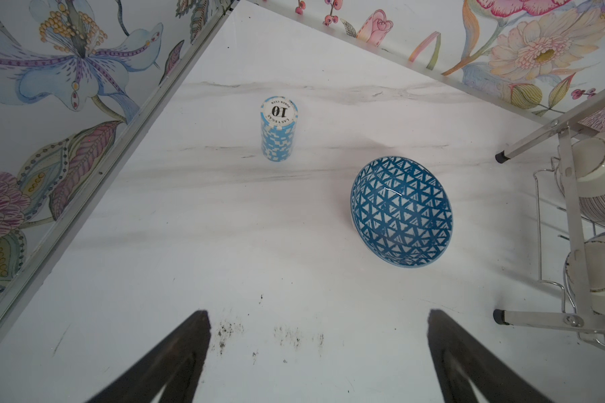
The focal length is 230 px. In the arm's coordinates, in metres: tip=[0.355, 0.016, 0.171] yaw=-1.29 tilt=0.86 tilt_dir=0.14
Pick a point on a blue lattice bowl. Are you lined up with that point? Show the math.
Blue lattice bowl: pixel (402, 213)
Spot straight below the gripper: (293, 306)
Error right in the image ≈ 0.135 m
Error up in the image ≈ 0.100 m
Image right, in the arm's axes = (cos(yaw), sin(yaw)) = (cos(-1.29), sin(-1.29)) = (0.277, -0.961)
Image up, in the arm's axes = (-sin(yaw), cos(yaw)) = (0.961, 0.277)
Move = error right × image right + error up × image up = 0.135 × (0.277, -0.961) + 0.100 × (0.961, 0.277) = (0.133, -0.102) m
Goal = tip + move = (0.355, 0.016) + (0.133, -0.102) = (0.488, -0.086) m
Distance to move = √(0.133² + (-0.102)²) = 0.168 m
Lined up (within 0.02 m)? 0.168 ≥ 0.02, so no
